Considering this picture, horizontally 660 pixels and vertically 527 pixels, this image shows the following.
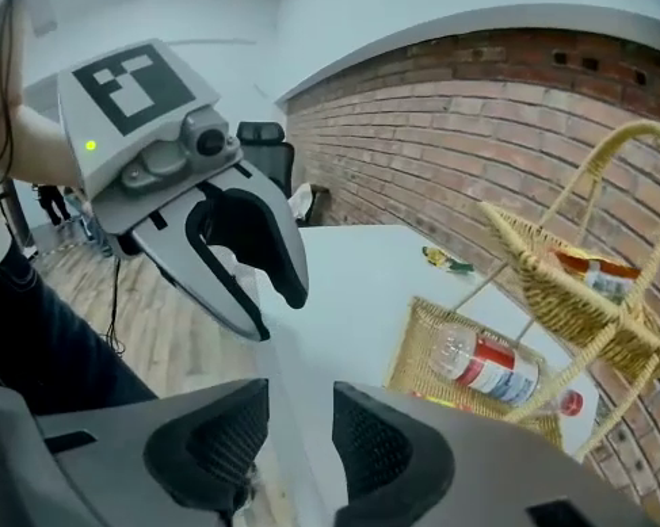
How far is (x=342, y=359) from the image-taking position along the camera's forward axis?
26.7cm

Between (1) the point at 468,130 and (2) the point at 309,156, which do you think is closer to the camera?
(1) the point at 468,130

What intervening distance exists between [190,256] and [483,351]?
0.29 metres

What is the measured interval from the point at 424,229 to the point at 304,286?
706mm

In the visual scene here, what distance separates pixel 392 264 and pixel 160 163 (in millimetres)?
501

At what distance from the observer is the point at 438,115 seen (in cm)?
59.1

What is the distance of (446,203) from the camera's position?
63.6cm

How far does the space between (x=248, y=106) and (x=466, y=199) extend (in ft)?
8.02

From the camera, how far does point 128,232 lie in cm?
8.0

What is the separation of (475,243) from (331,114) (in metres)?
1.17

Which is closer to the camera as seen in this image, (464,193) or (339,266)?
(339,266)

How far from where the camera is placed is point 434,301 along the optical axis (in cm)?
41.0

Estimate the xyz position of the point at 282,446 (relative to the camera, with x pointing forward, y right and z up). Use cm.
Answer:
(16.1, -4.3, -18.8)

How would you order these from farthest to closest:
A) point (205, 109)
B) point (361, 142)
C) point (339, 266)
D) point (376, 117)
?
point (361, 142) > point (376, 117) > point (339, 266) > point (205, 109)

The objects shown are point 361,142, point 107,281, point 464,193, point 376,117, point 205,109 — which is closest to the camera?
point 205,109

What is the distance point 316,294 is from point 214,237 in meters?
0.24

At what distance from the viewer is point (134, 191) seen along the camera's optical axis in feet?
0.26

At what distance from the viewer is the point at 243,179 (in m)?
0.13

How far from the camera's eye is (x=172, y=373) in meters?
0.77

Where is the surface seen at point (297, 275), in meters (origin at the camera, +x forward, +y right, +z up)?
(0.136, -0.022, -0.008)

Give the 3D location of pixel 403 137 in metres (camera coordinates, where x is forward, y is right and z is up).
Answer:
(0.749, 0.296, 0.495)

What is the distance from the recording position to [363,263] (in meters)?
0.50
